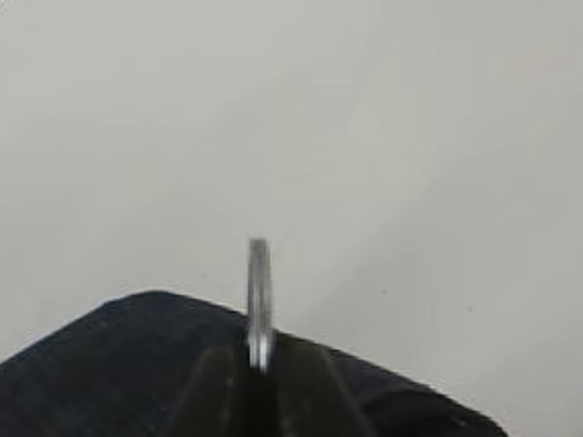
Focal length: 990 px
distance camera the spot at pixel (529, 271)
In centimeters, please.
36.5 centimeters

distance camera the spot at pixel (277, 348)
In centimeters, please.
11.5 centimeters

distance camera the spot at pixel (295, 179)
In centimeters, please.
46.3 centimeters

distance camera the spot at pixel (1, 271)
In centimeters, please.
54.2 centimeters

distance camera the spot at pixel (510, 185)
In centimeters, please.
39.4 centimeters

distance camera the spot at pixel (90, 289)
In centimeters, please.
49.2 centimeters

